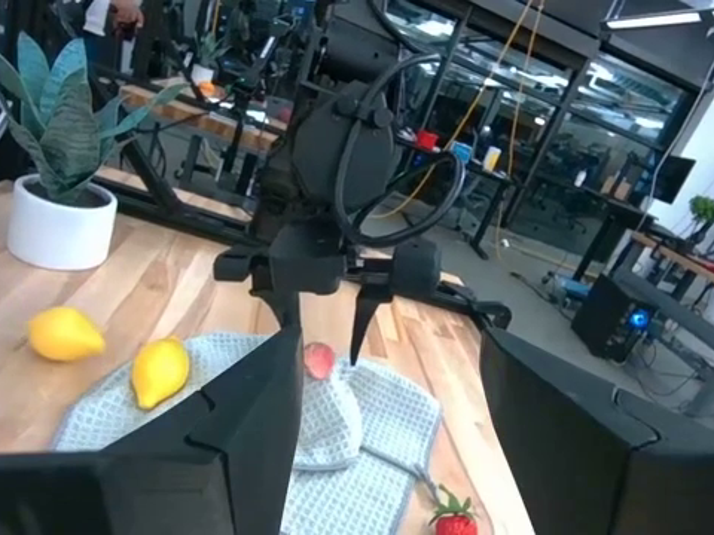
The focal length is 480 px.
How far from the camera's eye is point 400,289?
1.257ft

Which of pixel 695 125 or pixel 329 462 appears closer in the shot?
pixel 329 462

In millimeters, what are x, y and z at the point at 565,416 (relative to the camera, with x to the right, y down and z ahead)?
(32, 23, 73)

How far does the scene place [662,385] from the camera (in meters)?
3.398

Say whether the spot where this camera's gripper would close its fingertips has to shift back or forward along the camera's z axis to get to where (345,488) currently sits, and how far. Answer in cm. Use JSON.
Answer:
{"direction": "forward", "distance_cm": 27.7}

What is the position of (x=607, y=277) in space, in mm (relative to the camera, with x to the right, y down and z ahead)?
(1855, 71, 3574)

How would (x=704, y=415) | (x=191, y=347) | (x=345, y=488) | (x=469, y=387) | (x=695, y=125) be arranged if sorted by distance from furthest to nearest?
(x=695, y=125), (x=704, y=415), (x=469, y=387), (x=191, y=347), (x=345, y=488)

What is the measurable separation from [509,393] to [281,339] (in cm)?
4.5

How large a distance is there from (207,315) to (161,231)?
21.5 centimetres

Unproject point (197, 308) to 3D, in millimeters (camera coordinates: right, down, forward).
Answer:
(-180, 46, 548)

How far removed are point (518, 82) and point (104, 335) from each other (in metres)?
4.156

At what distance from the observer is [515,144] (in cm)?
415.5

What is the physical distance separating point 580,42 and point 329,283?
12.599 ft

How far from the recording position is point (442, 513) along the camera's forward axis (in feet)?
1.318

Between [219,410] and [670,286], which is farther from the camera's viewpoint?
[670,286]

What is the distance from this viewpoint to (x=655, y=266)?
349.6cm

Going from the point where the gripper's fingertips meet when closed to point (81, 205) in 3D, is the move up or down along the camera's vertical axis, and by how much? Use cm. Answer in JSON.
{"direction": "up", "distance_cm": 8.7}

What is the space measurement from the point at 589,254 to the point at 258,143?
3.660 metres

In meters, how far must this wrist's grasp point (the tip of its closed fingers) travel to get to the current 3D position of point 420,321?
0.640

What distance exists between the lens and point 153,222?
0.709 metres

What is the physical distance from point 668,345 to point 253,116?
349.0 centimetres

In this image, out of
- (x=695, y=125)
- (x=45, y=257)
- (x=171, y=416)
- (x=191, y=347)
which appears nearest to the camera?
(x=171, y=416)

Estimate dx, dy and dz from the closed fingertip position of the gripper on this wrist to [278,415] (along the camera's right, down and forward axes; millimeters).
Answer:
(-24, 6, -29)

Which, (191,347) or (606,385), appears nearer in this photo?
(606,385)

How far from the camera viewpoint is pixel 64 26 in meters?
0.595

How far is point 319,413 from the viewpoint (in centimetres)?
42.0

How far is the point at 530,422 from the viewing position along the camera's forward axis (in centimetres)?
8.4
